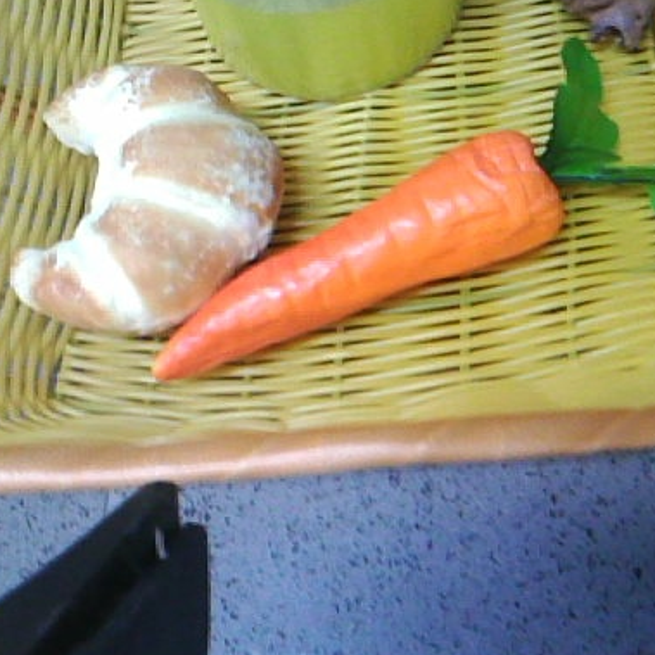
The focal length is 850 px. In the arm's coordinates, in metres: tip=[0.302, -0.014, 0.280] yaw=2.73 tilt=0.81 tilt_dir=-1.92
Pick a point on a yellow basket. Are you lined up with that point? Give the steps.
Yellow basket: at (635, 336)
Spot straight below the gripper: (471, 638)
Error right in the picture ≈ 0.059 m
Error up in the picture ≈ 0.089 m
Picture right, in the arm's axes = (cos(yaw), sin(yaw)) = (cos(2.73), sin(2.73)) = (-0.916, 0.400)
Picture up, in the arm's axes = (-sin(yaw), cos(yaw)) = (-0.400, -0.916)
Move = error right × picture right + error up × picture up = 0.059 × (-0.916, 0.400) + 0.089 × (-0.400, -0.916) = (-0.090, -0.058) m
New position = tip + move = (0.302, -0.014) + (-0.090, -0.058) = (0.212, -0.072) m
Distance to move = √((-0.090)² + (-0.058)²) = 0.107 m
Lined up (within 0.02 m)? 0.107 ≥ 0.02, so no
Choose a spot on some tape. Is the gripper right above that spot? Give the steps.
Tape: at (336, 33)
Spot straight below the gripper: (471, 638)
Error right in the picture ≈ -0.036 m
Error up in the picture ≈ 0.193 m
Picture right, in the arm's axes = (cos(yaw), sin(yaw)) = (cos(2.73), sin(2.73)) = (-0.916, 0.400)
Picture up, in the arm's axes = (-sin(yaw), cos(yaw)) = (-0.400, -0.916)
Move = error right × picture right + error up × picture up = -0.036 × (-0.916, 0.400) + 0.193 × (-0.400, -0.916) = (-0.044, -0.191) m
New position = tip + move = (0.302, -0.014) + (-0.044, -0.191) = (0.258, -0.205) m
Distance to move = √((-0.044)² + (-0.191)²) = 0.196 m
Lined up (within 0.02 m)? 0.196 ≥ 0.02, so no
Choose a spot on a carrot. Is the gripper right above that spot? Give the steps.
Carrot: at (481, 206)
Spot straight below the gripper: (471, 638)
Error right in the picture ≈ 0.011 m
Error up in the picture ≈ 0.120 m
Picture right, in the arm's axes = (cos(yaw), sin(yaw)) = (cos(2.73), sin(2.73)) = (-0.916, 0.400)
Picture up, in the arm's axes = (-sin(yaw), cos(yaw)) = (-0.400, -0.916)
Move = error right × picture right + error up × picture up = 0.011 × (-0.916, 0.400) + 0.120 × (-0.400, -0.916) = (-0.058, -0.106) m
New position = tip + move = (0.302, -0.014) + (-0.058, -0.106) = (0.244, -0.120) m
Distance to move = √((-0.058)² + (-0.106)²) = 0.121 m
Lined up (within 0.02 m)? 0.121 ≥ 0.02, so no
